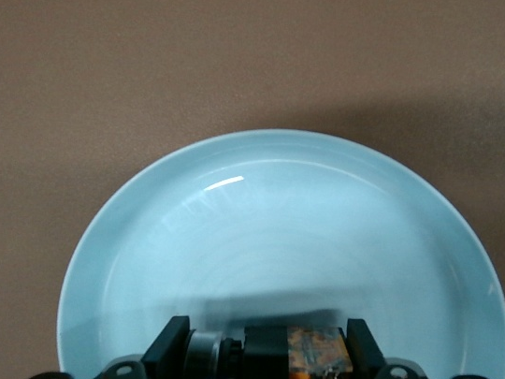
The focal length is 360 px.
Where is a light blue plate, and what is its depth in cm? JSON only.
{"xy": [270, 226], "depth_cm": 15.2}
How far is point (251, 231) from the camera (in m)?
0.153
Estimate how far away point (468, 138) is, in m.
0.149
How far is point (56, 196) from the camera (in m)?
0.163
